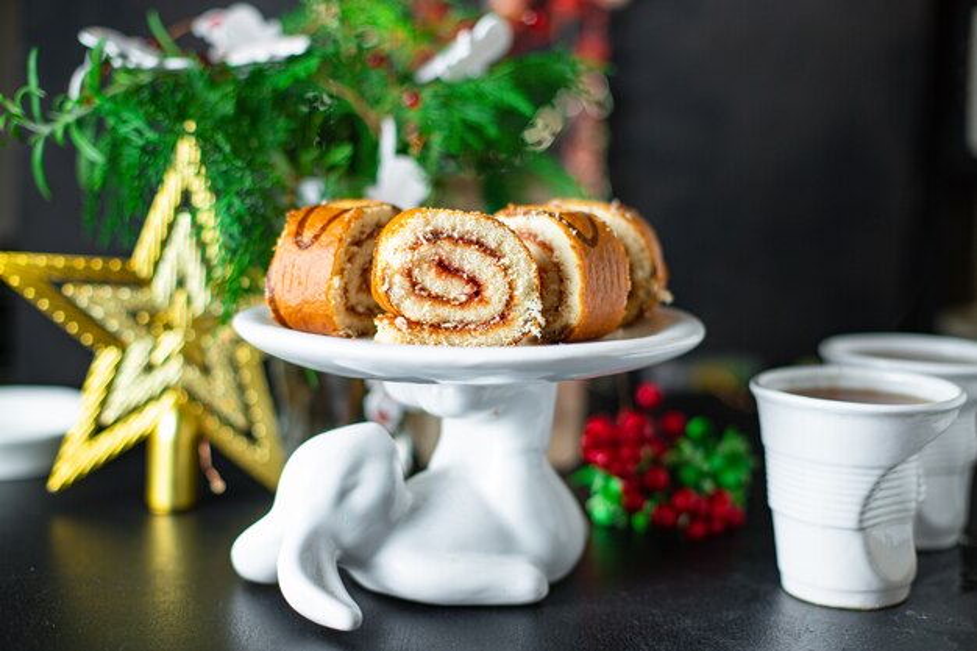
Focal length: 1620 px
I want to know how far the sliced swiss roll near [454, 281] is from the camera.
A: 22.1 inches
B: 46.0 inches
A
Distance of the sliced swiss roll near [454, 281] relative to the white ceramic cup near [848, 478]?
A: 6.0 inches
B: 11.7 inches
A
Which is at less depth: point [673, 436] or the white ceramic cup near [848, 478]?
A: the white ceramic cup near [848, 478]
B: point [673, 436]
A
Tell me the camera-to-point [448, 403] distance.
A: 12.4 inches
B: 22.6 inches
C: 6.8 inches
B
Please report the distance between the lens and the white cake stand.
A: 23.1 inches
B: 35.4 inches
A
